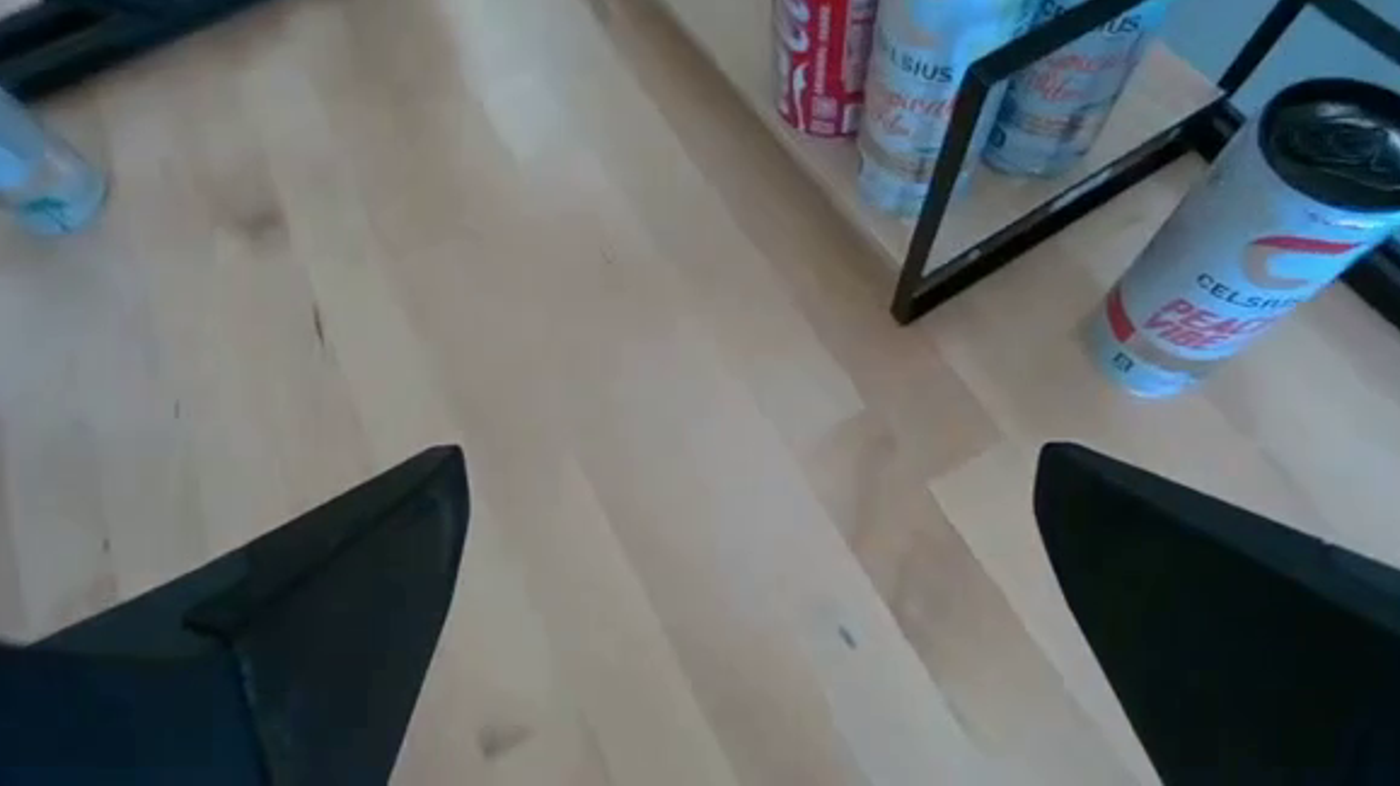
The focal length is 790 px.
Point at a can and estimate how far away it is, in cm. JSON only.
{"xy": [1067, 88], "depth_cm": 33.3}
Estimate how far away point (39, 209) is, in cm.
47.8
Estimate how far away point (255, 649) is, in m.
0.06
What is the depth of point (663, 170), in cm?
47.2
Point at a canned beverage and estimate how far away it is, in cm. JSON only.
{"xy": [1331, 170], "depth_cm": 25.2}
